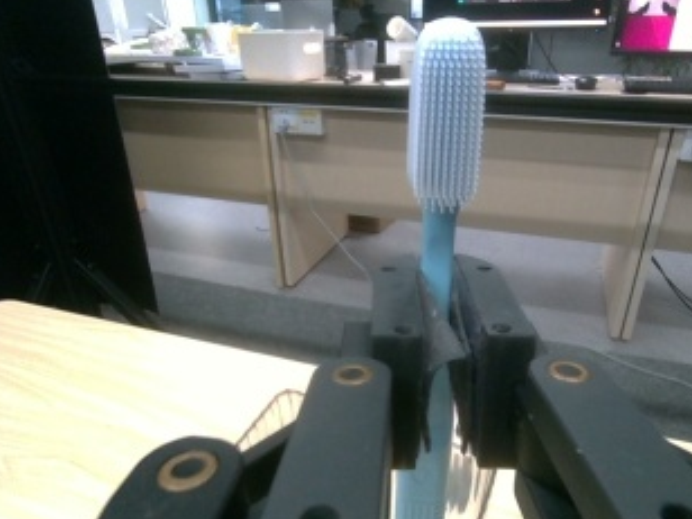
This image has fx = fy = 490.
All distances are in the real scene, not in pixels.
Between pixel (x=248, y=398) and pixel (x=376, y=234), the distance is 1.764 m.
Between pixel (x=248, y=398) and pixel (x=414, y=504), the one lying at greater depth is pixel (x=248, y=398).
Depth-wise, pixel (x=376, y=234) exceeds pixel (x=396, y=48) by 0.602 m.
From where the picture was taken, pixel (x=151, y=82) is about 1.090 m away.
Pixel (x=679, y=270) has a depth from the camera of 1.716 m.
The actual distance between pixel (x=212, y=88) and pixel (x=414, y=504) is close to 1.067 m.
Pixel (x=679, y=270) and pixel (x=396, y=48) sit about 1.309 m from each other.
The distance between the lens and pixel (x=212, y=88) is 1.042 m.
